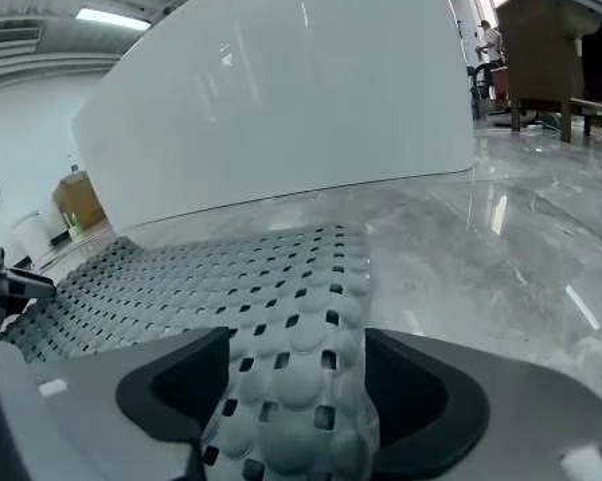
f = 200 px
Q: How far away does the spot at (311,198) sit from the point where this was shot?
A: 0.410 metres
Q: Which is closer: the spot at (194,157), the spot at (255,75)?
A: the spot at (255,75)
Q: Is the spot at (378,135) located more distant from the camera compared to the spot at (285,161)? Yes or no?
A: no
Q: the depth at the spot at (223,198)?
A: 0.504 metres
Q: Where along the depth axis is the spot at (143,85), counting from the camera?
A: 0.375 metres
